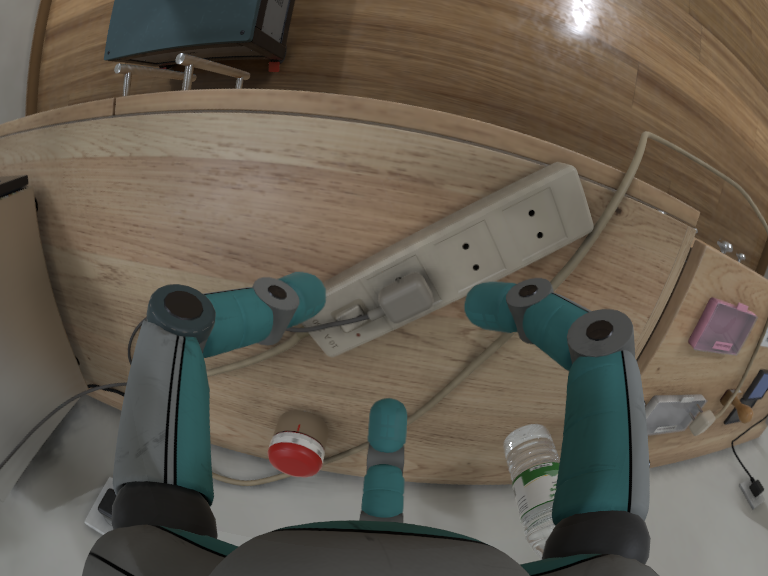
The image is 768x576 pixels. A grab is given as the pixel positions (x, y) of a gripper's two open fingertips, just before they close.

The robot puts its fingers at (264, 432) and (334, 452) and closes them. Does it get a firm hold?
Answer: Yes

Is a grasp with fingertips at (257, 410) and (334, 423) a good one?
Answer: No

